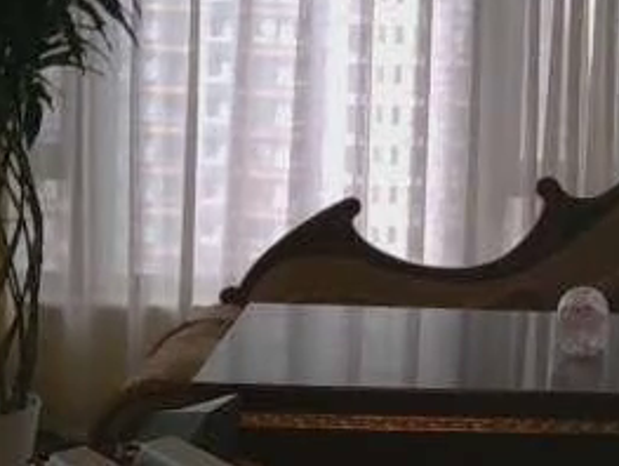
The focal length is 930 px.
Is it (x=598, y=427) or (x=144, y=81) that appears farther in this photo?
(x=144, y=81)

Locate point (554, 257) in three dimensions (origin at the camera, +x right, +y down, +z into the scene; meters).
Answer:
(0.674, 0.068, 2.511)

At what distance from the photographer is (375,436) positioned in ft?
2.885

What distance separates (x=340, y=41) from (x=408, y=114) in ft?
1.081

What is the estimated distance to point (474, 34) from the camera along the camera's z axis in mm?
3042

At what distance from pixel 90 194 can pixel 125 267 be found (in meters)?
0.266

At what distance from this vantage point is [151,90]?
3.089 metres

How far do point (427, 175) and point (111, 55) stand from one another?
110.3cm

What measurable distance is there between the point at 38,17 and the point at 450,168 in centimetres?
139.0

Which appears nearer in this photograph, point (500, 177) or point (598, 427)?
point (598, 427)

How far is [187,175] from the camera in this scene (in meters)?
3.100

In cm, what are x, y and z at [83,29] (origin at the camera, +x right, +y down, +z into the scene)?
(-71.3, -65.0, 302.1)

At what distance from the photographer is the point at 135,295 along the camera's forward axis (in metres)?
3.146

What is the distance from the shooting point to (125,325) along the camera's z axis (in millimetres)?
3173

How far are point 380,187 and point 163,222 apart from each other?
28.44 inches

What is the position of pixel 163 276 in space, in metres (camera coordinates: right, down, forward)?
(-0.475, 0.142, 3.145)

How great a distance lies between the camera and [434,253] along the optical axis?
122.49 inches

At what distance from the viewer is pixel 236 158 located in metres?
3.101

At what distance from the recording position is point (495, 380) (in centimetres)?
92.6

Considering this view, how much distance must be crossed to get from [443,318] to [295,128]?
75.08 inches
